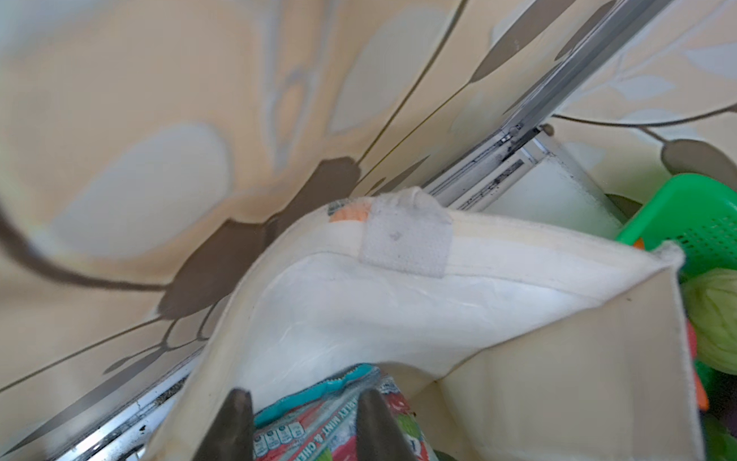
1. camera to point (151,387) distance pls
Point (151,387) sits about 381 millimeters away.
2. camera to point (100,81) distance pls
Point (100,81) sits about 63 millimeters away.
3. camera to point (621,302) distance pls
Point (621,302) sits about 178 millimeters away.
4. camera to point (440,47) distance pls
Point (440,47) sits about 175 millimeters away.
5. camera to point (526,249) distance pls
Point (526,249) sits about 170 millimeters away.
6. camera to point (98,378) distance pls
Point (98,378) sits about 228 millimeters away.
